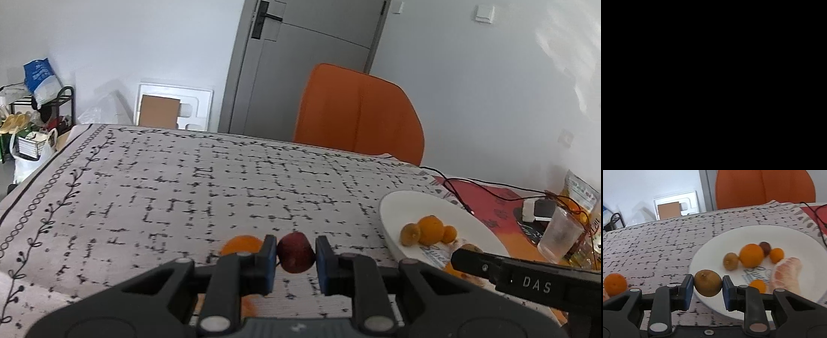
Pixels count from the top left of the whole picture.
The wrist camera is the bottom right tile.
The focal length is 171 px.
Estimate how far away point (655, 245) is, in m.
0.394
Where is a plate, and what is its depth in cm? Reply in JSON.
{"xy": [816, 247], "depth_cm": 23.1}
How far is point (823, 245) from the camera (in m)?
0.270
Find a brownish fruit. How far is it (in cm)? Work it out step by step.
Pixel: (707, 286)
Edge pixels: (708, 269), (708, 297)
Size in the image = 297 - 269 = 28 px
Real size: about 2.1 cm
Distance = focal length * real size / size in the image = 171 * 2.1 / 28 = 12.8 cm
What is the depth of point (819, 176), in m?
0.973
